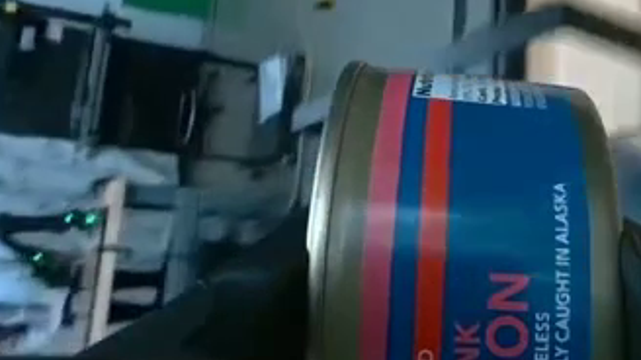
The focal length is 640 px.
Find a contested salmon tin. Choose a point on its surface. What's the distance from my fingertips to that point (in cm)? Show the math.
Where the fingertips would meet: at (463, 230), depth ≈ 11.0 cm
Contested salmon tin: at (466, 331), depth ≈ 8.1 cm
Forward = object depth - fingertip depth = 8.1 - 11.0 = -2.9 cm
Right of the fingertips ≈ -0.2 cm
Down from the fingertips ≈ 0.8 cm
Total distance = √(forward² + right² + down²) = √((-2.9)² + (-0.2)² + 0.8²) = 3.0 cm
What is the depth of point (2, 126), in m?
2.74
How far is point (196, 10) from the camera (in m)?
4.51
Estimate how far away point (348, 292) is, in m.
0.08
